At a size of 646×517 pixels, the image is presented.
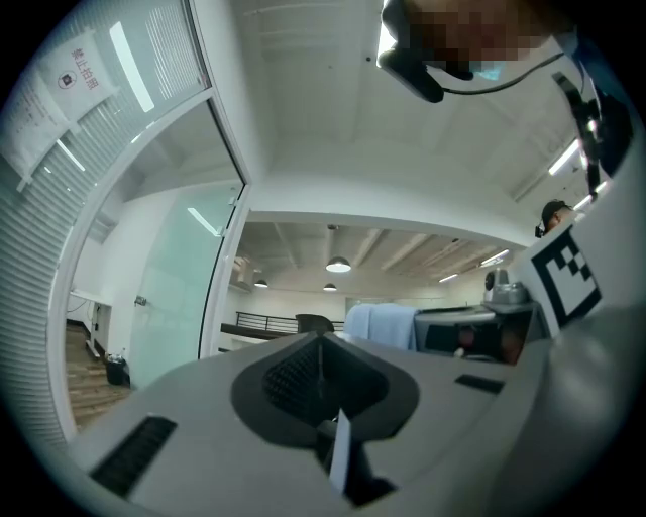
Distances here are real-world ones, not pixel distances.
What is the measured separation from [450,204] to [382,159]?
1.176m

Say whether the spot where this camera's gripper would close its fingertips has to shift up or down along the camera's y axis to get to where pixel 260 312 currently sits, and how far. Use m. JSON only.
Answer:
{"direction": "down", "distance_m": 2.419}

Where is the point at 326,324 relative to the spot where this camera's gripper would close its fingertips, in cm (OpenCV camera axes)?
(2.6, 37.8, 85.2)

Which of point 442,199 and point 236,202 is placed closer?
point 236,202

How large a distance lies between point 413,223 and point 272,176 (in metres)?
1.809

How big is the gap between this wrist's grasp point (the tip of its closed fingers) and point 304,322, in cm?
78.5

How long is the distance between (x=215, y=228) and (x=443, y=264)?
25.747 feet

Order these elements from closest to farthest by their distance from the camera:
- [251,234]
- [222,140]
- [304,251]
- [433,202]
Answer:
[222,140] < [433,202] < [251,234] < [304,251]

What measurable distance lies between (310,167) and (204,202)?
1.340 meters

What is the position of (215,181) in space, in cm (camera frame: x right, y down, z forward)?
(-111.3, -82.6, 130.7)

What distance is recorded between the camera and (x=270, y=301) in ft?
22.298

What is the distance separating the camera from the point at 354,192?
1.648 meters

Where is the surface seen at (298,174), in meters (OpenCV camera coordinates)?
(-0.293, -1.083, 1.766)

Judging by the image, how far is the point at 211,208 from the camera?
4.111 feet

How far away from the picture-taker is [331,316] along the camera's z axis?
6748mm

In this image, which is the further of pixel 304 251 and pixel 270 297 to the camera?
pixel 270 297

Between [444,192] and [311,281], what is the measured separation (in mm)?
6196

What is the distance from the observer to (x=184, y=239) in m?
1.132

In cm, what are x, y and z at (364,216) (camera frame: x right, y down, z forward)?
(45.3, -45.0, 152.2)

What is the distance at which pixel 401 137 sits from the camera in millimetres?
1902

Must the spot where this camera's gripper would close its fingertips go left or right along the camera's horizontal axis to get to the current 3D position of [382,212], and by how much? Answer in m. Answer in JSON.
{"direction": "right", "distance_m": 0.643}

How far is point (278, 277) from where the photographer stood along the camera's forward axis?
7117 millimetres

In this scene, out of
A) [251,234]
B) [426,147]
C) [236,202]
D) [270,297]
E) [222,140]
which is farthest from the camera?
[270,297]

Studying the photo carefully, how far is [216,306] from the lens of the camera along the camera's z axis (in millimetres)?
1020

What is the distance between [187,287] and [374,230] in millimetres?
4458

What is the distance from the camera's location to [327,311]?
6812 millimetres
